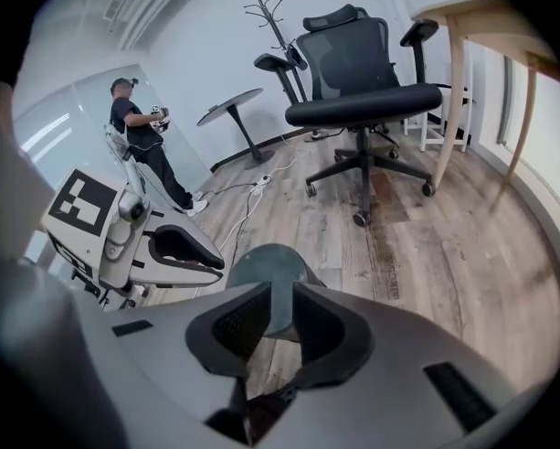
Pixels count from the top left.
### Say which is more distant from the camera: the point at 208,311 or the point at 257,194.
the point at 257,194

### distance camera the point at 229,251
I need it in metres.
0.771 meters

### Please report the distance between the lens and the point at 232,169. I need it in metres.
1.851 meters

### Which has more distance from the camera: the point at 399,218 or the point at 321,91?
the point at 321,91

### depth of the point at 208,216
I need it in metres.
1.177 meters

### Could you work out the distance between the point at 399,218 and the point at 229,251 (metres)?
0.873 meters

